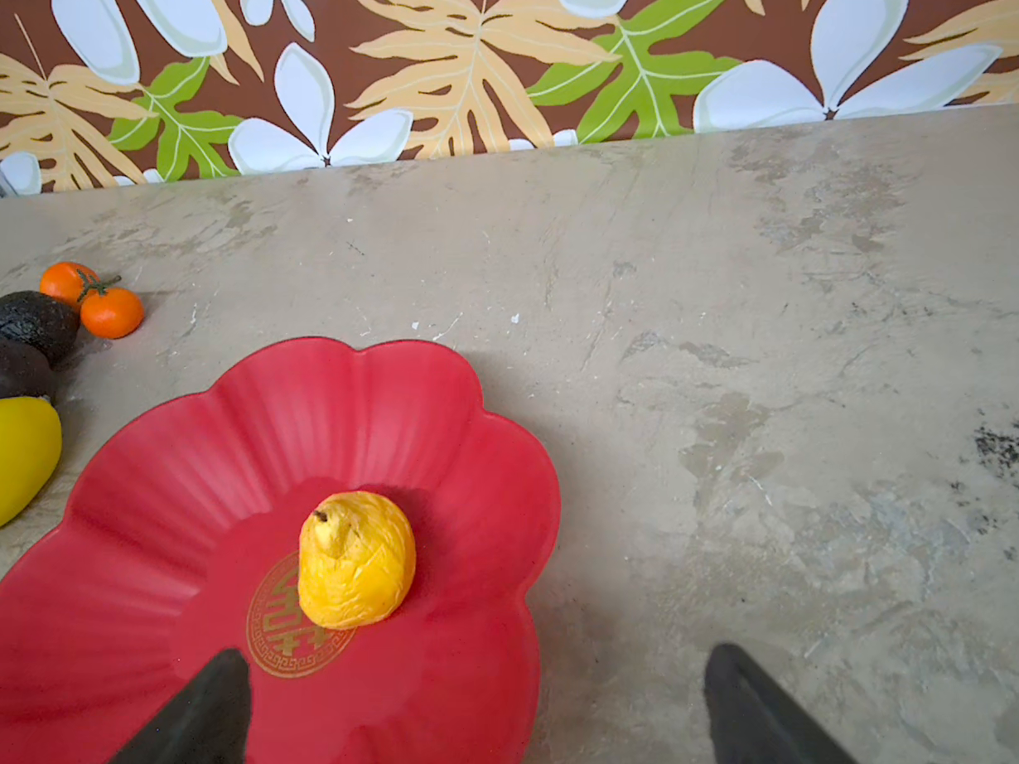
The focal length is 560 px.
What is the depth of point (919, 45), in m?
0.46
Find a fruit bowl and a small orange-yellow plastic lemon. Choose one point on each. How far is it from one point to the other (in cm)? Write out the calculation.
Fruit bowl: pixel (393, 711), depth ≈ 23.3 cm
Small orange-yellow plastic lemon: pixel (354, 545), depth ≈ 23.4 cm
Difference across the image ≈ 6.6 cm
Depth difference = 23.4 − 23.3 = 0.1 cm
Distance = √(difference across the image² + depth difference²) = √(6.6² + 0.1²) = 6.6 cm
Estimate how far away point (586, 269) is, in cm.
40.2
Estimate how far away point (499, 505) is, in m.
0.25
